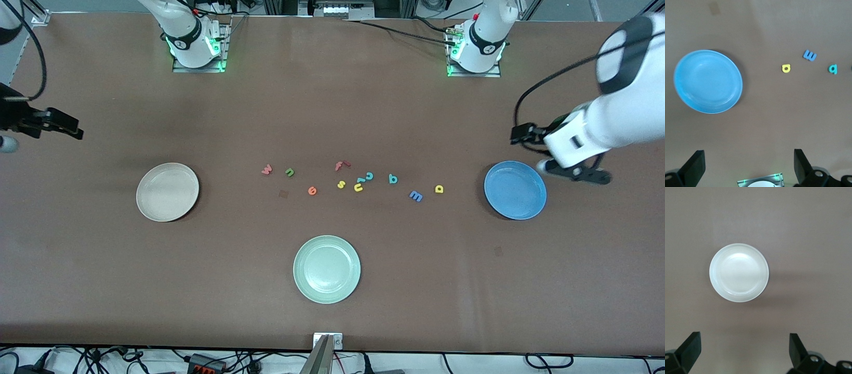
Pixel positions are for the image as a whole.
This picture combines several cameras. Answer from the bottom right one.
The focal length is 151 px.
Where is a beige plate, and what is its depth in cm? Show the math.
Location: (739, 273)
Edges: (709, 272), (769, 272)
Size in pixels = 769 − 709 = 60 px
Physical size ≈ 20.0 cm
Depth = focal length × physical size / size in pixels = 151 × 20.0 / 60 = 50.3 cm
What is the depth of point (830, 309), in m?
0.545
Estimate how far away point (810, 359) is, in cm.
10.3
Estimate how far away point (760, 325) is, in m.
0.562
